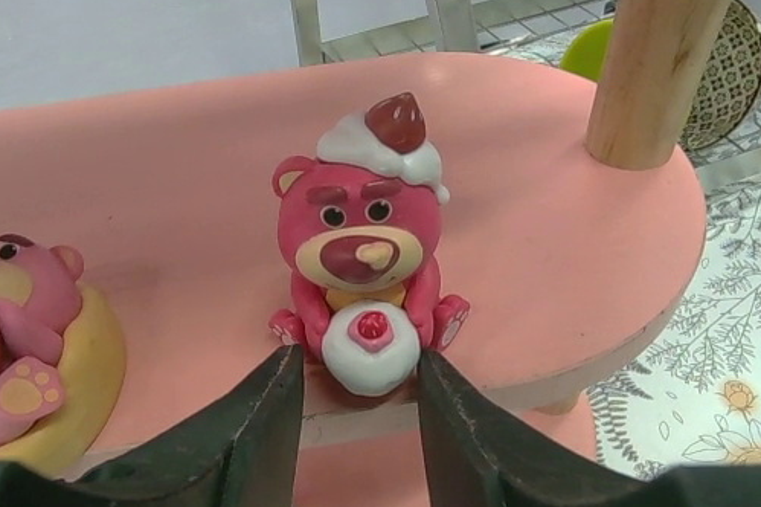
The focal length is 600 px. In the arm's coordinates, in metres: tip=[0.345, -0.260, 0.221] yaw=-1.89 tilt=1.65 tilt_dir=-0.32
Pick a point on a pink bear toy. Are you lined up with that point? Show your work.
Pink bear toy: pixel (362, 203)
Where the gripper would land if it went straight down: (359, 361)
Offset right in the picture ≈ 0.002 m
Offset up in the picture ≈ 0.007 m
Picture right, in the arm's axes = (cos(yaw), sin(yaw)) = (cos(-1.89), sin(-1.89)) = (-0.314, -0.949)
Picture up, in the arm's axes = (-sin(yaw), cos(yaw)) = (0.949, -0.314)
Move = offset right × picture right + offset up × picture up = 0.002 × (-0.314, -0.949) + 0.007 × (0.949, -0.314) = (0.006, -0.004) m
Goal = tip + move = (0.345, -0.260) + (0.006, -0.004) = (0.351, -0.264) m
Length of the move = √(0.006² + (-0.004)²) = 0.007 m
Lined up (within 0.02 m)? 0.007 < 0.02, so yes
